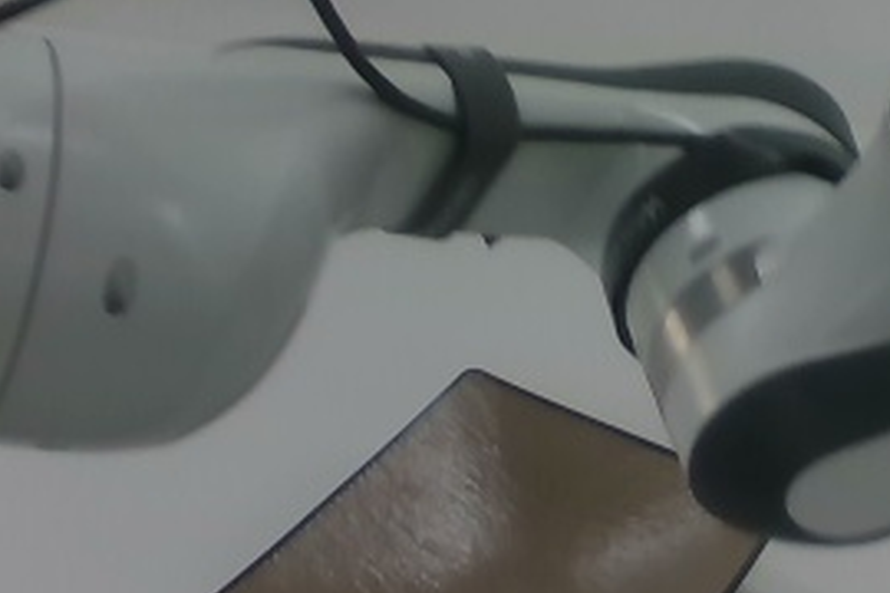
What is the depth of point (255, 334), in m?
0.520
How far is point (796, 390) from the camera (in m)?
0.589
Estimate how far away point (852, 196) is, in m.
0.596
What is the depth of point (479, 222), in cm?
66.6
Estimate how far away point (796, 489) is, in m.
0.598
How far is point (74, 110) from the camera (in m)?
0.497
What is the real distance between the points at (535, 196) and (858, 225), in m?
0.122
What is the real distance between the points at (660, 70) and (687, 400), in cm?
12.9
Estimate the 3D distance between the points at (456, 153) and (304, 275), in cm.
11.4
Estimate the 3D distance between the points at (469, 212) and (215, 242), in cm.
16.7
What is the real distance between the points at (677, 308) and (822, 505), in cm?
7.5
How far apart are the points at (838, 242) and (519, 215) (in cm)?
12.2
